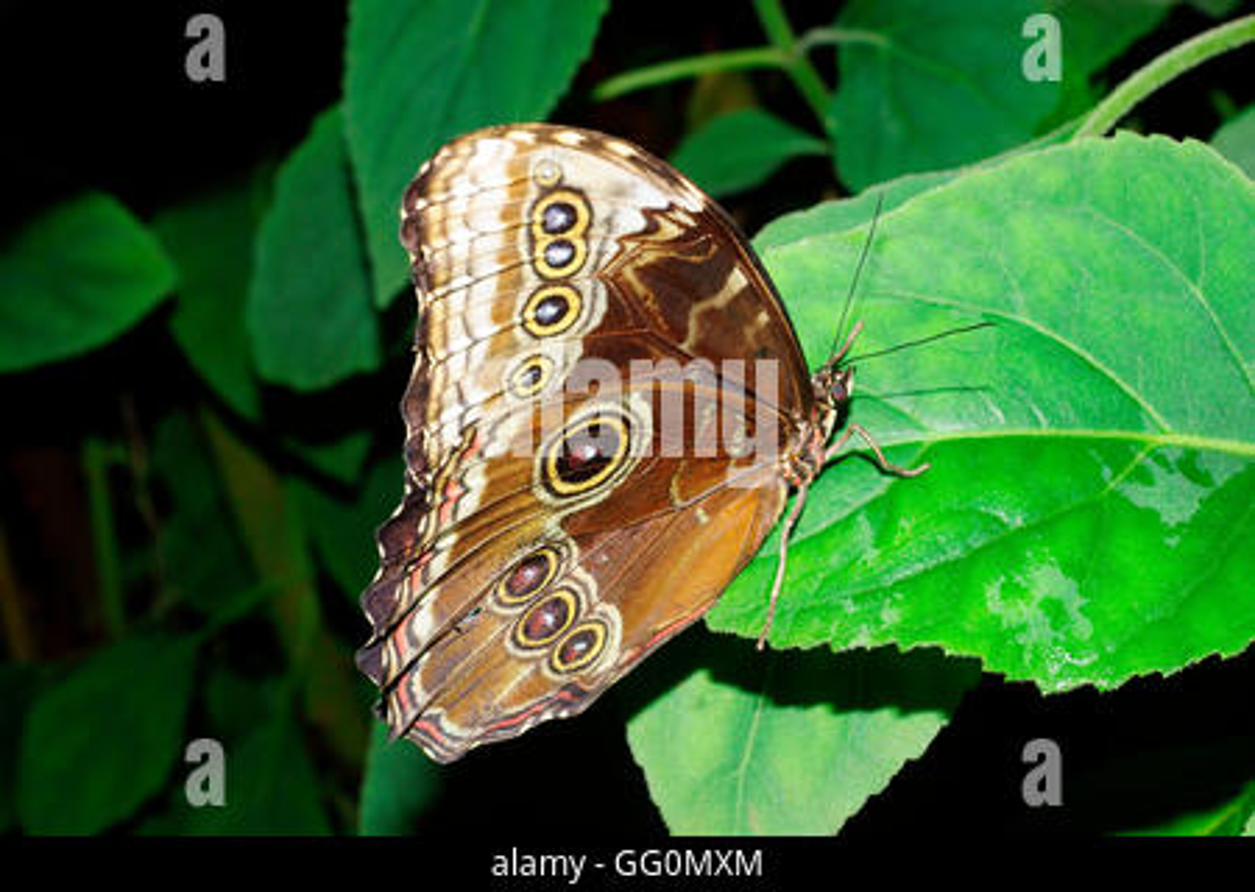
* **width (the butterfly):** 0.08 m
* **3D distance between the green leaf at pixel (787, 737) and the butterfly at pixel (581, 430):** 0.06 m
